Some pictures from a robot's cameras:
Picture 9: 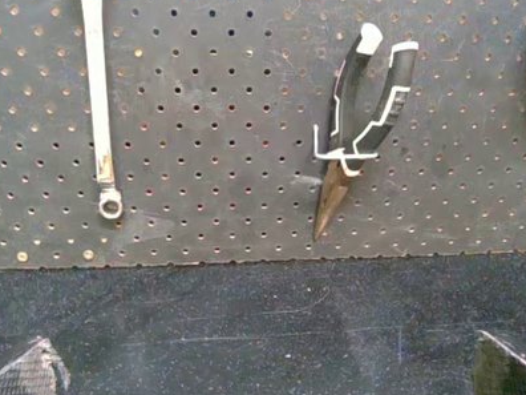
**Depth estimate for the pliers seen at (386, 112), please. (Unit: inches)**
11.2

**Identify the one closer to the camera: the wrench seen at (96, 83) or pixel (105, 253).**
wrench seen at (96, 83)

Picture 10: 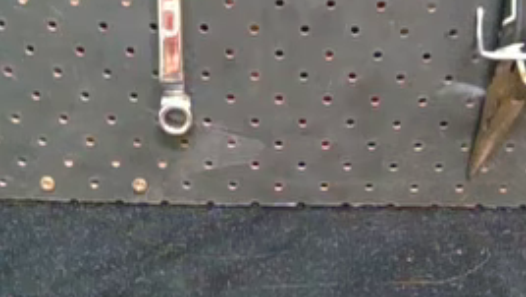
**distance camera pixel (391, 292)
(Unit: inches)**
12.4

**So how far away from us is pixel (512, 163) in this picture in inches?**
14.0

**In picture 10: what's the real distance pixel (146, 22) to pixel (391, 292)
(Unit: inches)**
7.2

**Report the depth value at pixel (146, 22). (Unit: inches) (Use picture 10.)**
13.0

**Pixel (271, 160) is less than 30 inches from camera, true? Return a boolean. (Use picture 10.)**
True

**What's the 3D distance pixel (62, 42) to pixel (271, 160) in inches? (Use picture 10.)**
5.0

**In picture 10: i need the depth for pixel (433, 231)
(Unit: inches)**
13.9

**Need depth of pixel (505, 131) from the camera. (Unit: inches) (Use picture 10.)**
13.3

